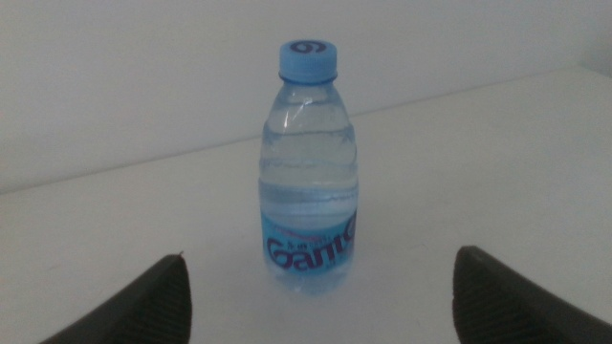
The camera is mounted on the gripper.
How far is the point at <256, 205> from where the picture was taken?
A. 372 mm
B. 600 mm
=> A
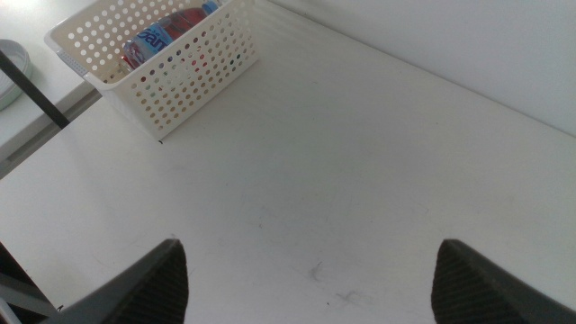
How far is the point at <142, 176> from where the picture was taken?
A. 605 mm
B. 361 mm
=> A
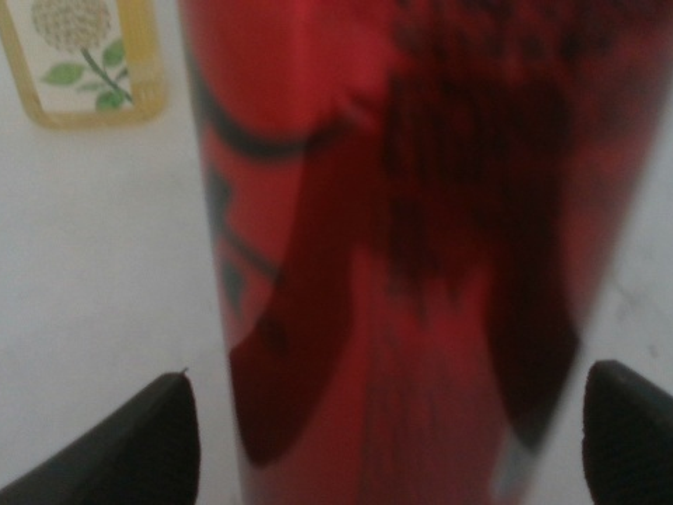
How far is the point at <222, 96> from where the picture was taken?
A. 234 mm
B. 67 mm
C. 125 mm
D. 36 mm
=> A
